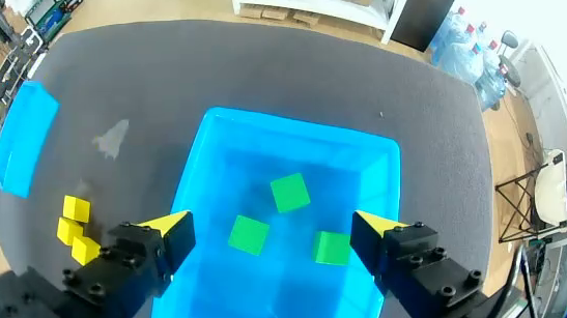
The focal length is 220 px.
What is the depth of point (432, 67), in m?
0.300
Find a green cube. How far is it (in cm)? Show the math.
Position in the image: (290, 194)
Endpoints: (284, 177), (295, 208)
Size in the image = √((295 - 284)² + (208 - 177)²) = 33 px
Real size ≈ 2.9 cm
Distance = focal length · real size / size in the image = 220 · 2.9 / 33 = 19.3 cm
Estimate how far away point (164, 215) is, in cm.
21.0
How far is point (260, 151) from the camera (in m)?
0.225
